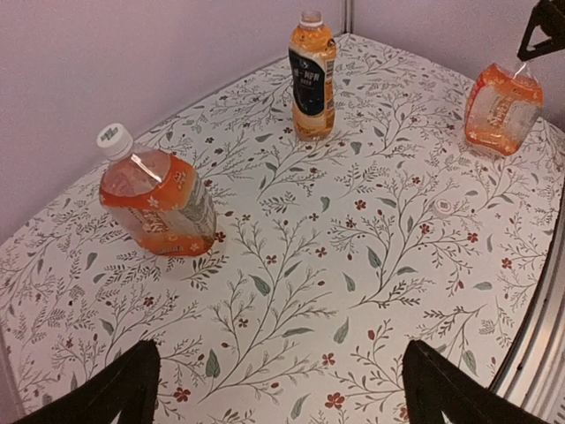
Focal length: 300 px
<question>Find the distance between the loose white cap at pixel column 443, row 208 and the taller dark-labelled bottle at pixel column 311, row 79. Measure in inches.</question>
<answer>About 10.4 inches.</answer>
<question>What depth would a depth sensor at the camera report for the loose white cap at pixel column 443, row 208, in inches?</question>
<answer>Close to 15.3 inches.</answer>
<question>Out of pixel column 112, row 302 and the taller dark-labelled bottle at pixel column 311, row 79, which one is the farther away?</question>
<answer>That's the taller dark-labelled bottle at pixel column 311, row 79.</answer>
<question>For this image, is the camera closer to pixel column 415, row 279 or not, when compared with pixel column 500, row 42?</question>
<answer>yes</answer>
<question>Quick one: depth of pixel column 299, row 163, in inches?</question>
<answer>I'd estimate 18.4 inches.</answer>
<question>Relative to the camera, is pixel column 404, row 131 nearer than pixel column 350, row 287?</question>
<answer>no</answer>
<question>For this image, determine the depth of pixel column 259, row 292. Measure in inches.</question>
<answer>Maybe 13.6 inches.</answer>
